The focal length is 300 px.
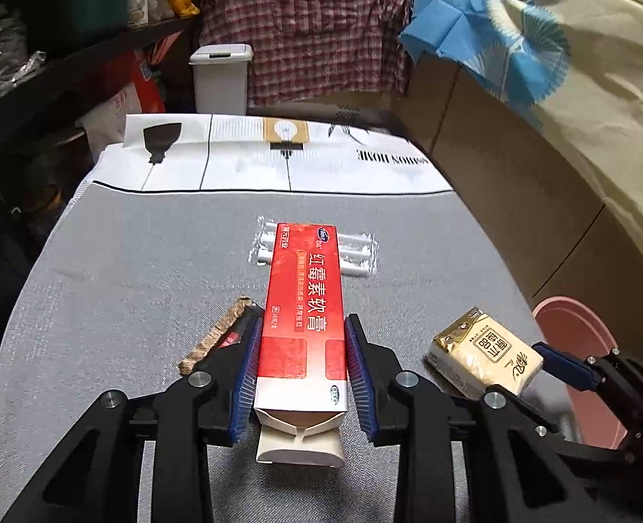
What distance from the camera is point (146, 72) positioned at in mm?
576

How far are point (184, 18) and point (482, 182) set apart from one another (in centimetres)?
102.8

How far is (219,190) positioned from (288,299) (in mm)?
208

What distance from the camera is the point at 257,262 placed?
24.0 cm

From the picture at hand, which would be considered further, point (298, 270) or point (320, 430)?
point (298, 270)

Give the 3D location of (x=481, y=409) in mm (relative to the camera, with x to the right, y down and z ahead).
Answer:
(43, 40, 65)

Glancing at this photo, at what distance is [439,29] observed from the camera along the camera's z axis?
24.02 inches

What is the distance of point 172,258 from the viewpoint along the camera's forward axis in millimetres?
225

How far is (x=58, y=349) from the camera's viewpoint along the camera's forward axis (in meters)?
0.145

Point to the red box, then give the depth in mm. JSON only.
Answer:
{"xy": [305, 315], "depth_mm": 124}

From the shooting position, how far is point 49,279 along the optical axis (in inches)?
6.63

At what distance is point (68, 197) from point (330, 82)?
101.6 centimetres

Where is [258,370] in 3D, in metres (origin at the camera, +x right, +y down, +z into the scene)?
(-0.023, 0.040, 0.104)

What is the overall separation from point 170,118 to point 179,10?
0.781 m

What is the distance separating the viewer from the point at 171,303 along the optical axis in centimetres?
19.9

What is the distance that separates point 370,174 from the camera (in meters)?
0.351

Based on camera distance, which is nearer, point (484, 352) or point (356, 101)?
point (484, 352)

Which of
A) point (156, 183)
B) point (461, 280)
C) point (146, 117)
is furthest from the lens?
point (146, 117)

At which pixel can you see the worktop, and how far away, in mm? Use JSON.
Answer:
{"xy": [110, 300], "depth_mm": 185}
